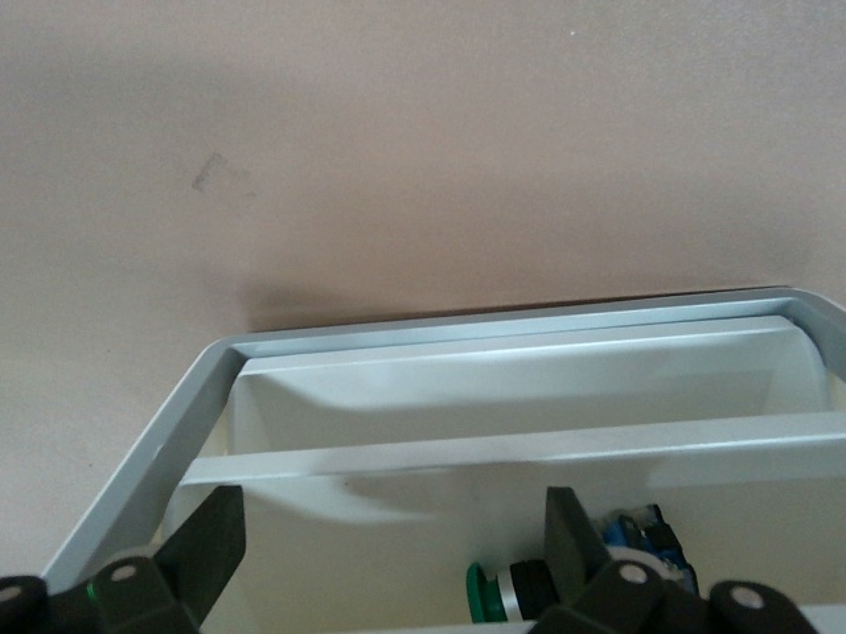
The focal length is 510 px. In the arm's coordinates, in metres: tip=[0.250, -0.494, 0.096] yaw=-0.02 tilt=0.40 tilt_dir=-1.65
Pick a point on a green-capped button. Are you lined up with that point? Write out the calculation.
Green-capped button: pixel (501, 589)
Going straight down, the gripper lands at: (397, 485)
Gap right in the image: about 0.037 m
Gap up in the image: about -0.046 m
Image right, in the arm's axes = (cos(yaw), sin(yaw)) = (cos(-0.02), sin(-0.02)) = (1.000, -0.020)
Image up, in the arm's axes = (-sin(yaw), cos(yaw)) = (0.020, 1.000)
Move = gap right * image right + gap up * image up = 0.037 * (1.000, -0.020) + (-0.046) * (0.020, 1.000) = (0.036, -0.047) m
Goal = tip + move = (0.250, -0.494) + (0.036, -0.047) = (0.286, -0.541) m
Length of the move = sqrt(0.036^2 + (-0.047)^2) = 0.059 m
Lined up (within 0.02 m)? 0.059 >= 0.02, so no
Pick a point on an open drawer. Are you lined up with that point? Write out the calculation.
Open drawer: pixel (200, 398)
Going straight down, the gripper lands at: (397, 485)
Gap right in the image: about -0.083 m
Gap up in the image: about 0.008 m
Image right, in the arm's axes = (cos(yaw), sin(yaw)) = (cos(-0.02), sin(-0.02)) = (1.000, -0.020)
Image up, in the arm's axes = (-sin(yaw), cos(yaw)) = (0.020, 1.000)
Move = gap right * image right + gap up * image up = -0.083 * (1.000, -0.020) + 0.008 * (0.020, 1.000) = (-0.083, 0.010) m
Goal = tip + move = (0.250, -0.494) + (-0.083, 0.010) = (0.167, -0.484) m
Length of the move = sqrt((-0.083)^2 + 0.010^2) = 0.084 m
Lined up (within 0.02 m)? 0.084 >= 0.02, so no
